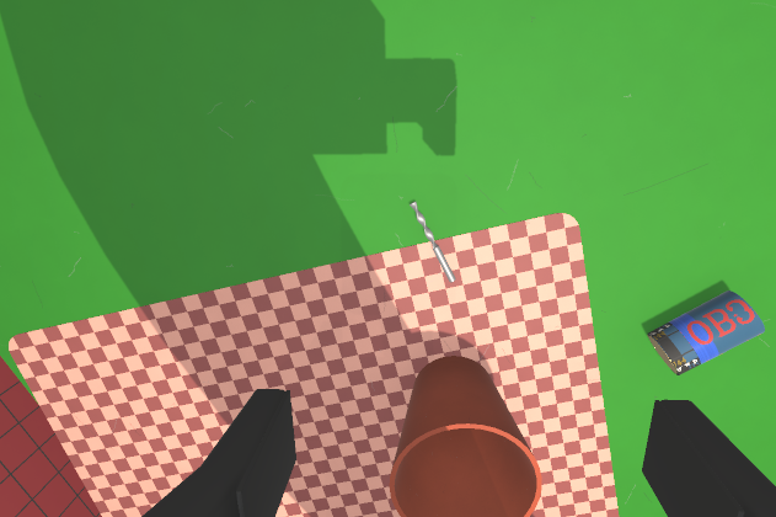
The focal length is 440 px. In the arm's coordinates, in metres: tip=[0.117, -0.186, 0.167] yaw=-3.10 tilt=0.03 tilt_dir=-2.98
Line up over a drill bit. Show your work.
Drill bit: at (435, 246)
Going straight down, the gripper lands at: (434, 217)
Offset right in the image ≈ 0.001 m
Offset up in the image ≈ -0.019 m
Image right, in the arm's axes = (cos(yaw), sin(yaw)) = (cos(-3.10), sin(-3.10)) = (-0.999, -0.042)
Image up, in the arm's axes = (-sin(yaw), cos(yaw)) = (0.042, -0.999)
Move = offset right × image right + offset up × image up = 0.001 × (-0.999, -0.042) + (-0.019) × (0.042, -0.999) = (-0.002, 0.019) m
Target = tip + move = (0.117, -0.186) + (-0.002, 0.019) = (0.115, -0.167) m
Distance to move = √((-0.002)² + 0.019²) = 0.019 m
Lined up to begin with (within 0.02 m)? 0.019 < 0.02, so yes
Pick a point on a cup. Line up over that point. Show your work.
Cup: at (461, 460)
Going straight down, the gripper lands at: (434, 217)
Offset right in the image ≈ 0.020 m
Offset up in the image ≈ -0.172 m
Image right, in the arm's axes = (cos(yaw), sin(yaw)) = (cos(-3.10), sin(-3.10)) = (-0.999, -0.042)
Image up, in the arm's axes = (-sin(yaw), cos(yaw)) = (0.042, -0.999)
Move = offset right × image right + offset up × image up = 0.020 × (-0.999, -0.042) + (-0.172) × (0.042, -0.999) = (-0.027, 0.171) m
Target = tip + move = (0.117, -0.186) + (-0.027, 0.171) = (0.090, -0.015) m
Distance to move = √((-0.027)² + 0.171²) = 0.173 m
Lined up to begin with (within 0.02 m)? 0.173 ≥ 0.02, so no
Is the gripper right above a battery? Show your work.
Battery: at (706, 331)
Going straight down, the gripper lands at: (434, 217)
Offset right in the image ≈ 0.180 m
Offset up in the image ≈ -0.071 m
Image right, in the arm's axes = (cos(yaw), sin(yaw)) = (cos(-3.10), sin(-3.10)) = (-0.999, -0.042)
Image up, in the arm's axes = (-sin(yaw), cos(yaw)) = (0.042, -0.999)
Move = offset right × image right + offset up × image up = 0.180 × (-0.999, -0.042) + (-0.071) × (0.042, -0.999) = (-0.183, 0.063) m
Target = tip + move = (0.117, -0.186) + (-0.183, 0.063) = (-0.066, -0.123) m
Distance to move = √((-0.183)² + 0.063²) = 0.194 m
Lined up (within 0.02 m)? 0.194 ≥ 0.02, so no
